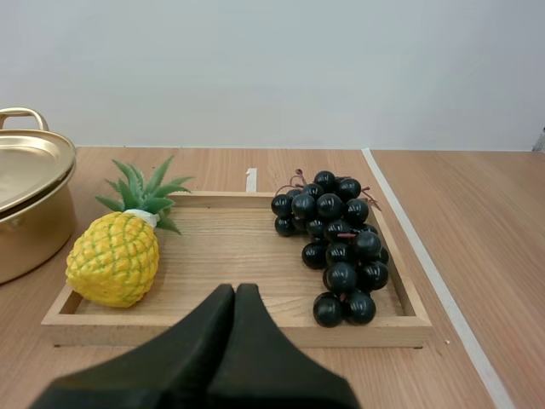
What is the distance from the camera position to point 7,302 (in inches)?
10.07

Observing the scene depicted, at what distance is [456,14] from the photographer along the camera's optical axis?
386mm

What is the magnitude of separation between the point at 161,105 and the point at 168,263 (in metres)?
0.251

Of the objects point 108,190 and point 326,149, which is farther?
point 326,149

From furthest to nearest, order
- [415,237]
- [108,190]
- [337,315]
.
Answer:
1. [108,190]
2. [415,237]
3. [337,315]

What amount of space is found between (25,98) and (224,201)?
0.320 meters

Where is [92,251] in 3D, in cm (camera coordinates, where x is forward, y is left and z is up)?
(21.3, 11.8, -2.9)

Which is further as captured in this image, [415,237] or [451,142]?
[451,142]

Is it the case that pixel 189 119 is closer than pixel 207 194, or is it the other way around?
pixel 207 194

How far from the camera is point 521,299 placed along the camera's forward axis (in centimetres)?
26.9

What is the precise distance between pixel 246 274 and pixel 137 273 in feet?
0.284

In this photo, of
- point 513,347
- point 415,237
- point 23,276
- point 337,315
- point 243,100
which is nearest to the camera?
point 337,315

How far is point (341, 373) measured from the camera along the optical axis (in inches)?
8.44

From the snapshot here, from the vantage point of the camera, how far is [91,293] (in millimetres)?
218

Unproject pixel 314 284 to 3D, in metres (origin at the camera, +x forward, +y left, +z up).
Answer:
(0.266, -0.032, -0.061)

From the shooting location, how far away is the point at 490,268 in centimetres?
29.6

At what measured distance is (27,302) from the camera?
0.256 metres

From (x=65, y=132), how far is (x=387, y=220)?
0.442 metres

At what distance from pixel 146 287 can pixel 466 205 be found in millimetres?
347

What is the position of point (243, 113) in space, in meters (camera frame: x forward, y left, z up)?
(0.450, 0.042, 0.128)

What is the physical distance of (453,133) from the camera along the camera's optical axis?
0.477 m

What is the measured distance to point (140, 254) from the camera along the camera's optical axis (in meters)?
0.227

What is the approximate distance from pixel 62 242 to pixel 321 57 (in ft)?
1.158
